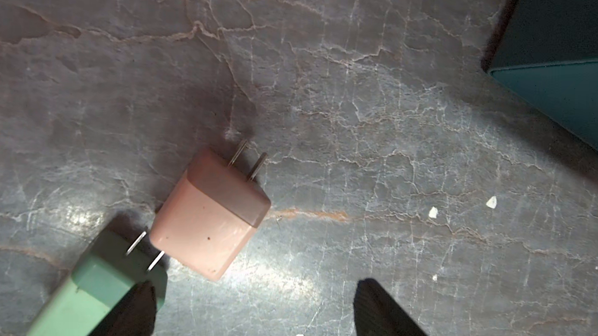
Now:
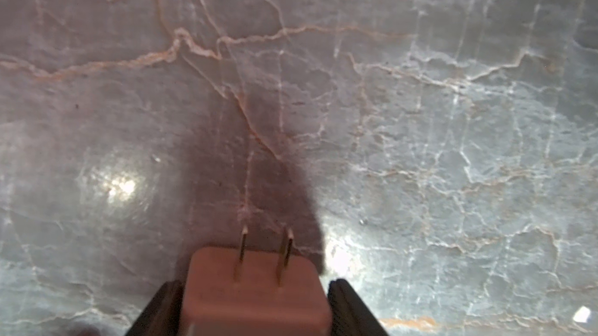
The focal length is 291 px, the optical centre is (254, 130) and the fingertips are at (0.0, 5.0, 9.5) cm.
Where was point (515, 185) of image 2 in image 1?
[384, 124]
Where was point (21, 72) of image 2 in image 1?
[102, 38]
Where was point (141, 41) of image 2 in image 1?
[175, 26]
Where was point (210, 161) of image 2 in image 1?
[210, 99]
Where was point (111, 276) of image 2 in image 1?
[142, 174]
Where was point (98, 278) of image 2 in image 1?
[133, 176]
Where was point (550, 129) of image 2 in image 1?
[399, 91]
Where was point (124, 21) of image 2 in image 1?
[166, 14]
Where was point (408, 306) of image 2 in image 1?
[329, 203]
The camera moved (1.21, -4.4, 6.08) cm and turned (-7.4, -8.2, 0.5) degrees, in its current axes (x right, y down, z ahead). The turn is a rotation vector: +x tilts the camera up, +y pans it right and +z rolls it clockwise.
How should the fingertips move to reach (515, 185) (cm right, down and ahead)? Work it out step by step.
Same point in image 1: (384, 124)
Lens distortion: small
Corrected for the turn = (384, 124) rotated by (7.4, 8.2, -0.5) degrees = (440, 83)
Parallax in y = 83 − 185 = -102 px
Pixels from centre = 83 − 130 = -47 px
Depth = (focal length × move down − pixels from centre × move ahead) ÷ parallax = (291 × (-4.4) − (-47) × 6.08) ÷ (-102) = (-1280.4 − (-285.76)) ÷ (-102) = -994.64 ÷ (-102) = 9.8 cm
Right of the camera ≈ 8.8 cm
Down from the camera ≈ 1.7 cm
Offset = (right, down, depth) − fingertips = (8.8, 1.7, 9.8) − (0.0, 5.0, 9.5) = (8.8, -3.3, 0.3) cm
Would the fingertips close on that exact spot? no
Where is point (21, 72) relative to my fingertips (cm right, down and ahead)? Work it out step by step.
Same point in image 1: (102, 38)
Lens distortion: small
Corrected for the turn = (102, 38) rotated by (7.4, 8.2, -0.5) degrees = (145, 3)
Parallax in x = 145 − 21 = 124 px
Pixels from centre = 145 − 254 = -109 px
Depth = (focal length × move right − pixels from centre × move ahead) ÷ parallax = (291 × 1.21 − (-109) × 6.08) ÷ 124 = (352.11 − (-662.72)) ÷ 124 = 1014.83 ÷ 124 = 8.2 cm
Right of the camera = (x − centre x) × depth ÷ focal length = (21 − 254) × 8.2 ÷ 291 = -6.6 cm
Down from the camera = (y − centre y) × depth ÷ focal length = (72 − 130) × 8.2 ÷ 291 = -1.6 cm
Offset = (right, down, depth) − fingertips = (-6.6, -1.6, 8.2) − (0.0, 5.0, 9.5) = (-6.6, -6.6, -1.3) cm
Would the fingertips close on that exact spot? no
